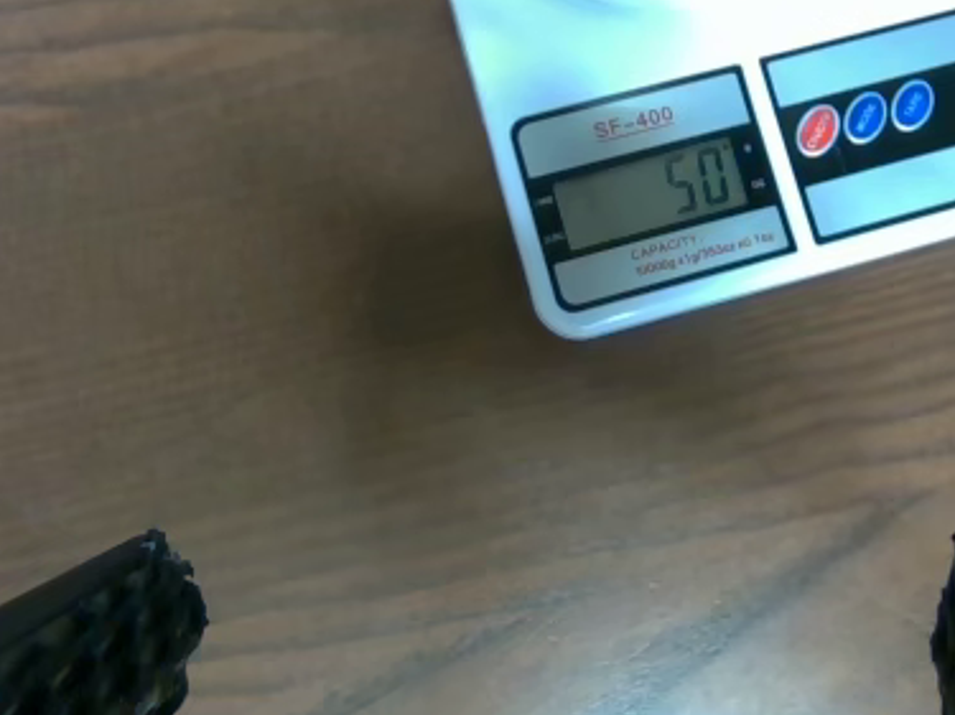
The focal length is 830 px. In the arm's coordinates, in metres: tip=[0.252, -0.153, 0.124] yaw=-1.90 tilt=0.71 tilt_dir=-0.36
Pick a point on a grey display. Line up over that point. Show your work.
Grey display: at (678, 187)
Going straight down, the gripper lands at: (557, 555)
Error right in the picture ≈ 0.031 m
Error up in the picture ≈ 0.098 m
Picture right, in the arm's axes = (cos(yaw), sin(yaw)) = (cos(-1.90), sin(-1.90)) = (-0.323, -0.946)
Picture up, in the arm's axes = (-sin(yaw), cos(yaw)) = (0.946, -0.323)
Move = error right × picture right + error up × picture up = 0.031 × (-0.323, -0.946) + 0.098 × (0.946, -0.323) = (0.083, -0.061) m
Goal = tip + move = (0.252, -0.153) + (0.083, -0.061) = (0.335, -0.214) m
Distance to move = √(0.083² + (-0.061)²) = 0.103 m
Already lined up (within 0.02 m)? 0.103 ≥ 0.02, so no
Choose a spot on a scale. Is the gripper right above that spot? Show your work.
Scale: at (757, 113)
Going straight down, the gripper lands at: (557, 555)
Error right in the picture ≈ 0.053 m
Error up in the picture ≈ 0.120 m
Picture right, in the arm's axes = (cos(yaw), sin(yaw)) = (cos(-1.90), sin(-1.90)) = (-0.323, -0.946)
Picture up, in the arm's axes = (-sin(yaw), cos(yaw)) = (0.946, -0.323)
Move = error right × picture right + error up × picture up = 0.053 × (-0.323, -0.946) + 0.120 × (0.946, -0.323) = (0.096, -0.089) m
Goal = tip + move = (0.252, -0.153) + (0.096, -0.089) = (0.348, -0.242) m
Distance to move = √(0.096² + (-0.089)²) = 0.131 m
Lined up (within 0.02 m)? 0.131 ≥ 0.02, so no
